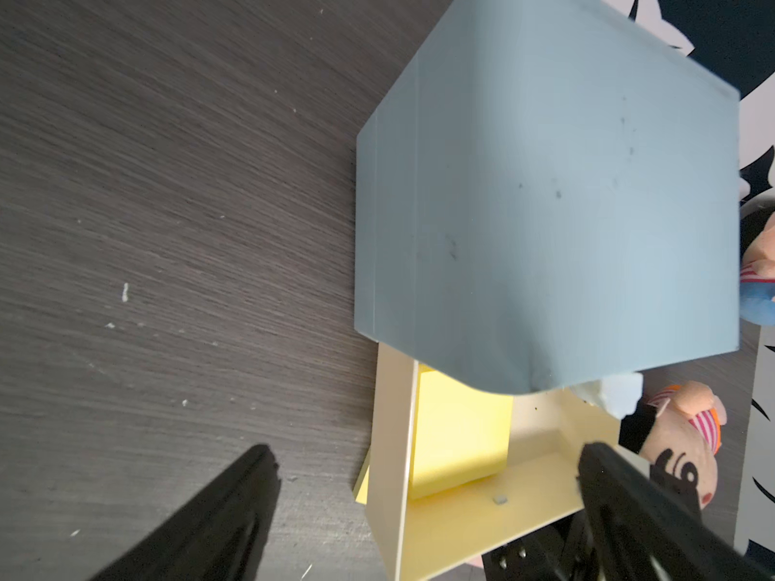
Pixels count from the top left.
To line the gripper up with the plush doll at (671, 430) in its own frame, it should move 235mm right and 170mm down.
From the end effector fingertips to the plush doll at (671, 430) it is 327mm.
